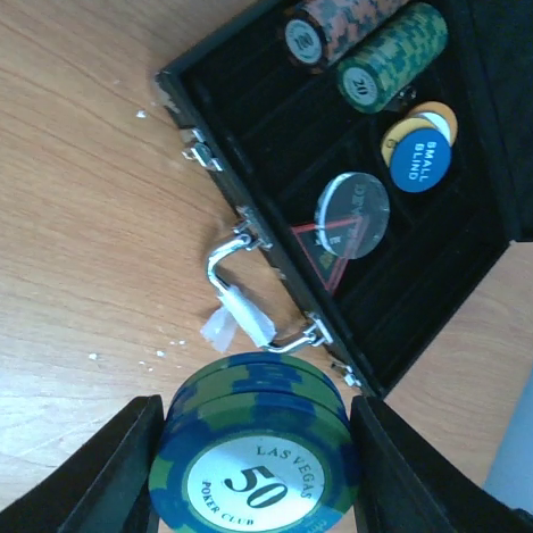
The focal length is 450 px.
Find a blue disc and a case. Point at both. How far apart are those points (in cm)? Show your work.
Blue disc: pixel (422, 157), depth ≈ 33.2 cm
Case: pixel (527, 75), depth ≈ 31.7 cm
Difference in the image plane ≈ 9.1 cm
Depth difference = 33.2 − 31.7 = 1.5 cm
Straight-line distance = √(difference in the image plane² + depth difference²) = √(9.1² + 1.5²) = 9.2 cm
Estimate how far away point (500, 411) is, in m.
0.556
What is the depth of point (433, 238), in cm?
37.2
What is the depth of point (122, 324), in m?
0.264
